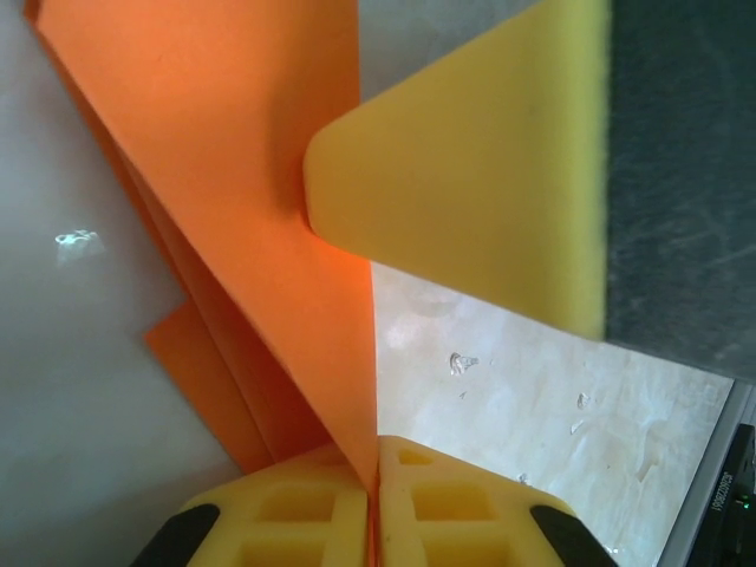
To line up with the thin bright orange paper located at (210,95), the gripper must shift left.
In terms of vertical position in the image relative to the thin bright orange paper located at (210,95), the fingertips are further down.
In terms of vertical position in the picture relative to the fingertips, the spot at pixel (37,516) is further down.
